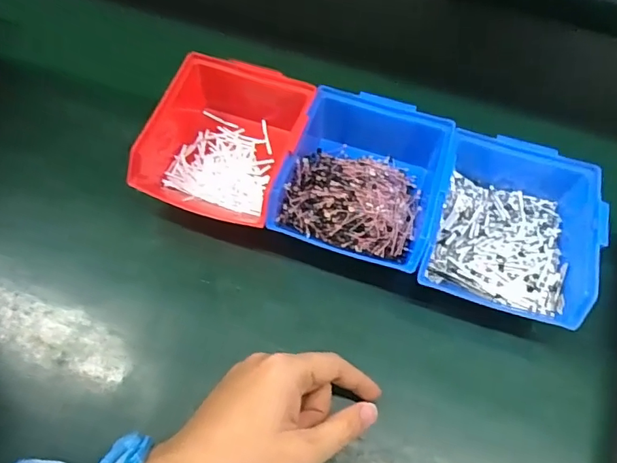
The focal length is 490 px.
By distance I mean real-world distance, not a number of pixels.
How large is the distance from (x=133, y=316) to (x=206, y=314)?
0.057 m

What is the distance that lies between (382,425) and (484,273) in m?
0.144

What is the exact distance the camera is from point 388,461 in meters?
0.349

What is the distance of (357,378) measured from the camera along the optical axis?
0.343 metres

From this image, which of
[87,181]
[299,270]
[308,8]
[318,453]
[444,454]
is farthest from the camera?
[308,8]

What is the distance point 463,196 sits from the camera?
43.1 cm

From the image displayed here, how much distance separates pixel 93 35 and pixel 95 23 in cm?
1.8

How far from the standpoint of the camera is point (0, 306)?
1.266 feet

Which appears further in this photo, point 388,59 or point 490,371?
point 388,59

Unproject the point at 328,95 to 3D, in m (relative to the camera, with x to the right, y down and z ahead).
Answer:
(0.017, -0.114, 0.414)

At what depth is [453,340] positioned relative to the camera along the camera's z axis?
398 millimetres

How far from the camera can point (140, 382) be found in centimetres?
37.0

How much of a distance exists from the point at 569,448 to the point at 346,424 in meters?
0.175

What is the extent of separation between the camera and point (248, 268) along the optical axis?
0.428 m

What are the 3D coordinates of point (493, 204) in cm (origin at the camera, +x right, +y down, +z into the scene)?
(16.0, -2.3, 42.7)

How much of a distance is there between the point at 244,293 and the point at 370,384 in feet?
0.429

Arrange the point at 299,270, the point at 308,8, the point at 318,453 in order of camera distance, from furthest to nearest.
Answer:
1. the point at 308,8
2. the point at 299,270
3. the point at 318,453

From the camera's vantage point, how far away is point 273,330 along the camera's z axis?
402mm

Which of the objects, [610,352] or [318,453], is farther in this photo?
[610,352]

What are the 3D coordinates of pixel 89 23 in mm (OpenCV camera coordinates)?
(-252, -240, 569)

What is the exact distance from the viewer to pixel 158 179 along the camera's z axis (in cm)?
42.5

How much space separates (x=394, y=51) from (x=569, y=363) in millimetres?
467
